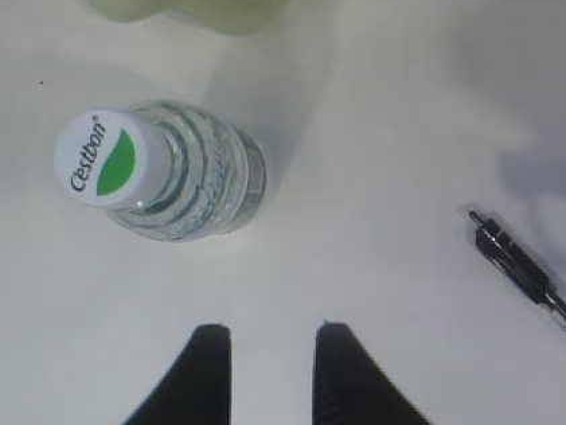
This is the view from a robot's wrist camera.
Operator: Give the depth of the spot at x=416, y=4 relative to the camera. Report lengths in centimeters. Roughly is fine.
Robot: roughly 36 cm
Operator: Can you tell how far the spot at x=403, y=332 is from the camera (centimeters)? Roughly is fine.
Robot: roughly 37 cm
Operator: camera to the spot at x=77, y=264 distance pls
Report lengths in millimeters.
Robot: roughly 393 mm
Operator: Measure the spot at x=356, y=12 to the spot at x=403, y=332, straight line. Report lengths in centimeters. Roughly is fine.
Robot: roughly 18 cm
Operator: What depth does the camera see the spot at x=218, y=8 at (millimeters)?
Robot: roughly 336 mm
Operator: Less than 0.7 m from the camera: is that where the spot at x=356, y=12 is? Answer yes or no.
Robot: yes
